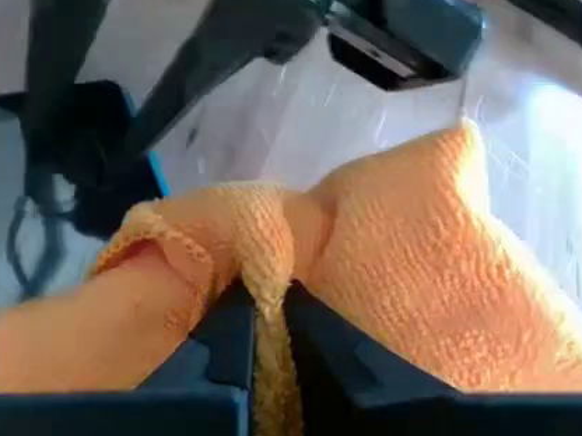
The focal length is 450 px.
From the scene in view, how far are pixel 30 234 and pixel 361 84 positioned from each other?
0.166 m

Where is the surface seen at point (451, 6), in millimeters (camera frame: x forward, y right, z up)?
(141, 46, 62)

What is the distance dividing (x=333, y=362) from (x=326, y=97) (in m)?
0.168

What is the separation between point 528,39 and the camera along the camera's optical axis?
308 mm

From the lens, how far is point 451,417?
0.038m

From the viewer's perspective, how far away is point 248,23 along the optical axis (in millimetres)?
139

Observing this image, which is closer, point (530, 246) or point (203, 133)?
point (203, 133)

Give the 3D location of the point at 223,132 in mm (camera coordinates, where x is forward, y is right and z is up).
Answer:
(185, -28, 35)

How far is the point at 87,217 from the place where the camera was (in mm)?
145

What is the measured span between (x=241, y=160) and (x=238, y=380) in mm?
130

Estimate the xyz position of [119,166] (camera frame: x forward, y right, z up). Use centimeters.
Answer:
(15.4, -6.1, 1.8)

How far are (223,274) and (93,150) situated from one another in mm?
82

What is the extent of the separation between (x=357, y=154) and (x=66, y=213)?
12.6 centimetres

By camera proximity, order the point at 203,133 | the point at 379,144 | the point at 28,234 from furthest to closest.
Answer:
the point at 379,144
the point at 203,133
the point at 28,234

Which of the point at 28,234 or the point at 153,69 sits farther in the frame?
the point at 153,69

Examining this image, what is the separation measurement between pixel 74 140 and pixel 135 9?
77 millimetres

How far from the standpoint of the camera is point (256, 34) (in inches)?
5.55

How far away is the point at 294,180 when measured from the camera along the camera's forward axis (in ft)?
0.619

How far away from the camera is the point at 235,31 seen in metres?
0.139

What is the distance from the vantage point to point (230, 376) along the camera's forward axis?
6.2 centimetres

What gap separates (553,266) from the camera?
229mm

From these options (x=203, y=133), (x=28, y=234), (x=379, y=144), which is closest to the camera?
(x=28, y=234)

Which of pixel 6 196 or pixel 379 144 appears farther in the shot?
pixel 379 144
